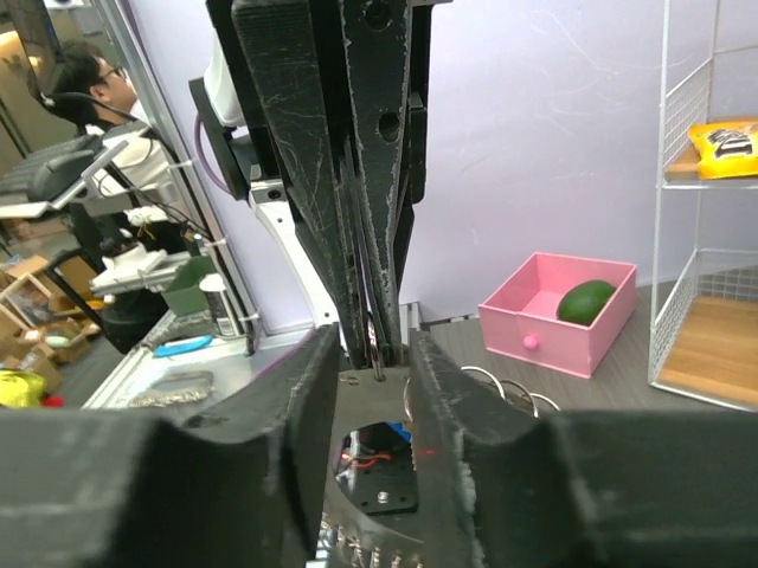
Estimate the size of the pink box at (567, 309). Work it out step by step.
Real size ≈ 16.9 cm
Opposite edges: (497, 289), (623, 325)
Apparent size = √((623 − 497)² + (325 − 289)²) = 131 px
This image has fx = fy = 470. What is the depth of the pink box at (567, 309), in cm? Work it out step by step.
Distance = focal length × real size / apparent size = 470 × 16.9 / 131 = 60.6 cm
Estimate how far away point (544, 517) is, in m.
0.042
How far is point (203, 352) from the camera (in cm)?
85.8
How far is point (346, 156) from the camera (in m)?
0.155
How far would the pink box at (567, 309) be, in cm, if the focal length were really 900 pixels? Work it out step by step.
Distance = focal length × real size / apparent size = 900 × 16.9 / 131 = 116.1 cm
